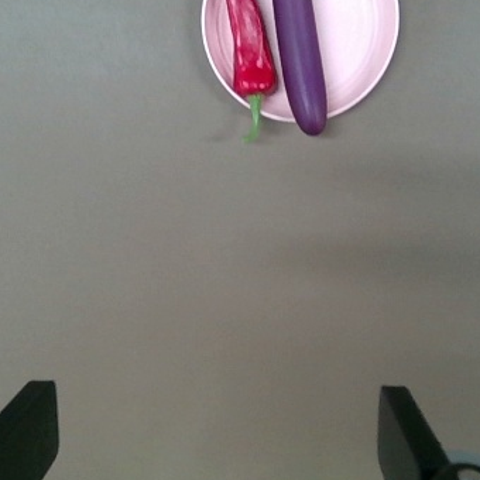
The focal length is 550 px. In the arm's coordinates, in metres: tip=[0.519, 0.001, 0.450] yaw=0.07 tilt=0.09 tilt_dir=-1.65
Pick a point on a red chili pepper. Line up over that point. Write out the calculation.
Red chili pepper: at (253, 62)
Where the gripper would land: (249, 195)
Offset right in the image: about 0.008 m
Offset up in the image: about 0.140 m
Image right, in the arm's axes = (cos(yaw), sin(yaw)) = (cos(0.07), sin(0.07)) = (0.998, 0.070)
Image up, in the arm's axes = (-sin(yaw), cos(yaw)) = (-0.070, 0.998)
Move = offset right * image right + offset up * image up = 0.008 * (0.998, 0.070) + 0.140 * (-0.070, 0.998) = (-0.002, 0.140) m
New position = tip + move = (0.519, 0.001) + (-0.002, 0.140) = (0.517, 0.141) m
Distance to move = sqrt((-0.002)^2 + 0.140^2) = 0.140 m
Already lined up (within 0.02 m)? 0.140 >= 0.02, so no
